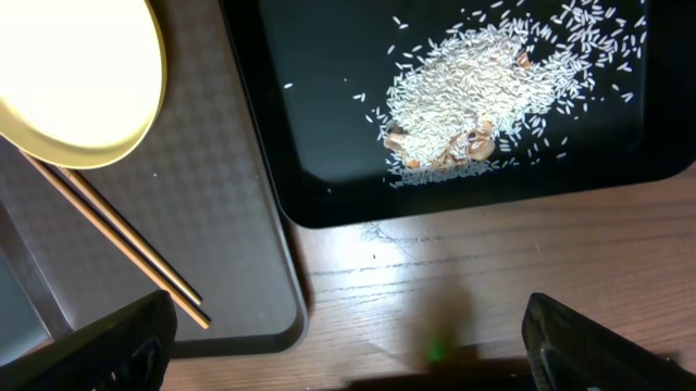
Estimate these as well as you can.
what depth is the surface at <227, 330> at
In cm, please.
around 36.1cm
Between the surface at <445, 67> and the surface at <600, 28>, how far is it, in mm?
around 99mm
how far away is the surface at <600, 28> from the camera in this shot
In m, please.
around 0.226m
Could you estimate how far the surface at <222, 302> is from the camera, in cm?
around 35.0cm
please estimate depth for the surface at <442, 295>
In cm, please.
around 31.6cm
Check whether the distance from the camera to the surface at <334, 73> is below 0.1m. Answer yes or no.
no
